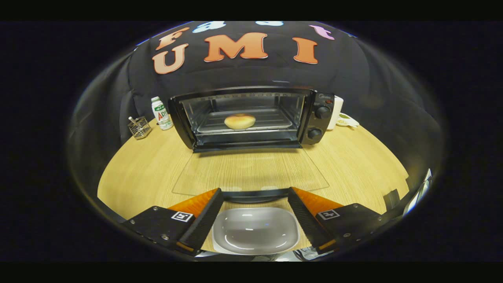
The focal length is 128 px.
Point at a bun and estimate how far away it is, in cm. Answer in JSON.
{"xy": [239, 121], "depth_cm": 29.4}
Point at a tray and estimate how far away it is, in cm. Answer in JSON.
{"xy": [275, 120], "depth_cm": 35.3}
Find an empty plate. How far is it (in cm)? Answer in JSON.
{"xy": [255, 231], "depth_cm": 16.9}
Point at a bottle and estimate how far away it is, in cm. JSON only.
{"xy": [161, 114], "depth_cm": 44.8}
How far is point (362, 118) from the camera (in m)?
0.81
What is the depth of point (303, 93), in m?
0.23
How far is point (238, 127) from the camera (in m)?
0.30
